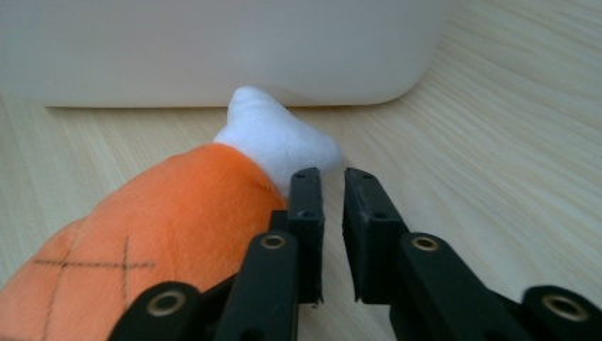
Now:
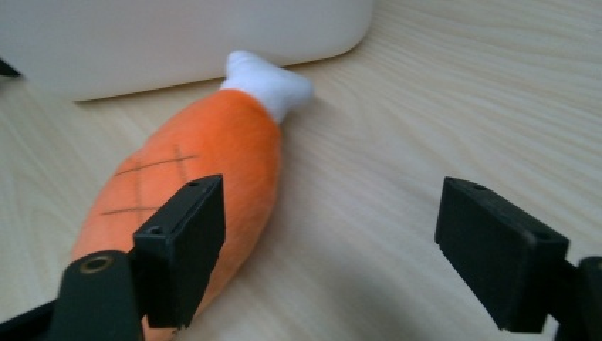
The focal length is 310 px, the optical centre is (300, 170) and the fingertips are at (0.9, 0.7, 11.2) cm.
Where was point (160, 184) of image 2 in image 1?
[85, 308]
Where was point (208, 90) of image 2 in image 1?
[207, 120]
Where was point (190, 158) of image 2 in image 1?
[143, 267]
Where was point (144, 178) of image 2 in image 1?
[65, 288]
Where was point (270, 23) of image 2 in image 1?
[296, 58]
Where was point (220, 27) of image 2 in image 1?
[230, 54]
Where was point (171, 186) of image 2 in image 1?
[101, 316]
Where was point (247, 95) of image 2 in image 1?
[249, 161]
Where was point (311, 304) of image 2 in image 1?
out of view
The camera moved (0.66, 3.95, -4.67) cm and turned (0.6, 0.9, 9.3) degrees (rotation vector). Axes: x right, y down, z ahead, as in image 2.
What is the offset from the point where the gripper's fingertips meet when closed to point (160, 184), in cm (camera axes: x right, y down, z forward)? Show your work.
Same point in image 1: (85, 308)
Lens distortion: small
Without the rotation = (85, 308) rotated by (-0.6, -0.9, -9.3) degrees = (102, 347)
Shift in y = 347 - 184 = 163 px
Pixels from centre = 347 - 170 = 177 px
Depth = (focal length * move down - pixels from centre * move ahead) / shift = (310 * 3.95 - 177 * (-4.67)) / 163 = (1224.5 - (-826.59)) / 163 = 2051.09 / 163 = 12.6 cm
Right of the camera = (x - centre x) * depth / focal length = (160 - 300) * 12.6 / 310 = -5.7 cm
Down from the camera = (y - centre y) * depth / focal length = (184 - 170) * 12.6 / 310 = 0.6 cm
Offset = (right, down, depth) - fingertips = (-5.7, 0.6, 12.6) - (0.9, 0.7, 11.2) = (-6.6, -0.1, 1.4) cm
Would closing now pinch that exact spot? no
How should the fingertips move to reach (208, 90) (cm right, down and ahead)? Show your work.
Same point in image 1: (207, 120)
Lens distortion: small
Without the rotation = (207, 120) rotated by (-0.6, -0.9, -9.3) degrees = (195, 139)
Shift in y = 139 - 90 = 49 px
Pixels from centre = 139 - 170 = -31 px
Depth = (focal length * move down - pixels from centre * move ahead) / shift = (310 * 3.95 - (-31) * (-4.67)) / 49 = (1224.5 - 144.77) / 49 = 1079.73 / 49 = 22.0 cm
Right of the camera = (x - centre x) * depth / focal length = (208 - 300) * 22.0 / 310 = -6.5 cm
Down from the camera = (y - centre y) * depth / focal length = (90 - 170) * 22.0 / 310 = -5.7 cm
Offset = (right, down, depth) - fingertips = (-6.5, -5.7, 22.0) - (0.9, 0.7, 11.2) = (-7.4, -6.4, 10.8) cm
Would closing now pinch that exact spot? no
